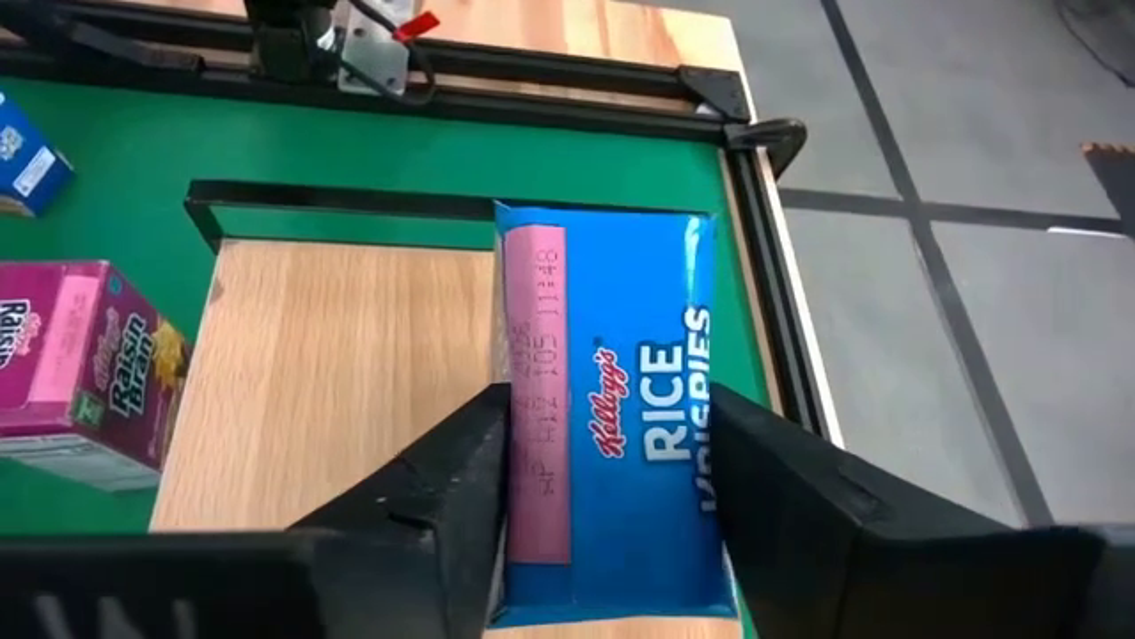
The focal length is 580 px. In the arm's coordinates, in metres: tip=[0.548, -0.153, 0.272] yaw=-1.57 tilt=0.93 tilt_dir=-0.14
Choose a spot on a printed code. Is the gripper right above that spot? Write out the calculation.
Printed code: pixel (531, 442)
Where the gripper would land: (617, 415)
Gap right in the image ≈ -0.018 m
Gap up in the image ≈ -0.011 m
Image right, in the arm's axes = (cos(yaw), sin(yaw)) = (cos(-1.57), sin(-1.57)) = (0.001, -1.000)
Image up, in the arm's axes = (-sin(yaw), cos(yaw)) = (1.000, 0.001)
Move = gap right × image right + gap up × image up = -0.018 × (0.001, -1.000) + (-0.011) × (1.000, 0.001) = (-0.011, 0.018) m
New position = tip + move = (0.548, -0.153) + (-0.011, 0.018) = (0.537, -0.135) m
Length of the move = √((-0.011)² + 0.018²) = 0.021 m
Lined up (within 0.02 m)? 0.021 ≥ 0.02, so no
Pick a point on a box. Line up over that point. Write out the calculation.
Box: pixel (80, 370)
Where the gripper would land: (617, 415)
Gap right in the image ≈ -0.178 m
Gap up in the image ≈ 0.058 m
Image right, in the arm's axes = (cos(yaw), sin(yaw)) = (cos(-1.57), sin(-1.57)) = (0.001, -1.000)
Image up, in the arm's axes = (-sin(yaw), cos(yaw)) = (1.000, 0.001)
Move = gap right × image right + gap up × image up = -0.178 × (0.001, -1.000) + 0.058 × (1.000, 0.001) = (0.058, 0.178) m
New position = tip + move = (0.548, -0.153) + (0.058, 0.178) = (0.606, 0.025) m
Length of the move = √(0.058² + 0.178²) = 0.187 m
Already lined up (within 0.02 m)? 0.187 ≥ 0.02, so no
